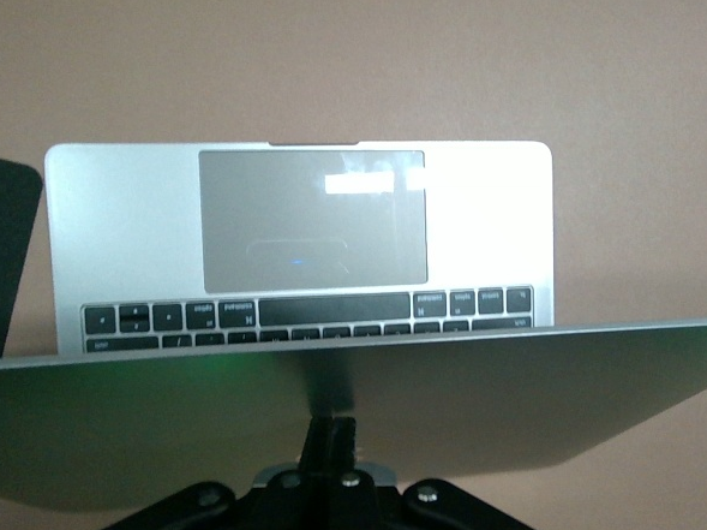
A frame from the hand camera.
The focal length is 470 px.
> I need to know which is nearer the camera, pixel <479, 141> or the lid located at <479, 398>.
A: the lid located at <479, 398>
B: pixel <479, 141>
A
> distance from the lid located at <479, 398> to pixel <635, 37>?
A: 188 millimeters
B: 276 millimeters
B
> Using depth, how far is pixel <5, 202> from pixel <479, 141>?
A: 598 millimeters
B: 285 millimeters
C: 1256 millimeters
B
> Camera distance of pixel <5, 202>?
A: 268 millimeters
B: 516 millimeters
A
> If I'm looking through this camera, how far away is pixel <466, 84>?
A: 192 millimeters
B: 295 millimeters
B
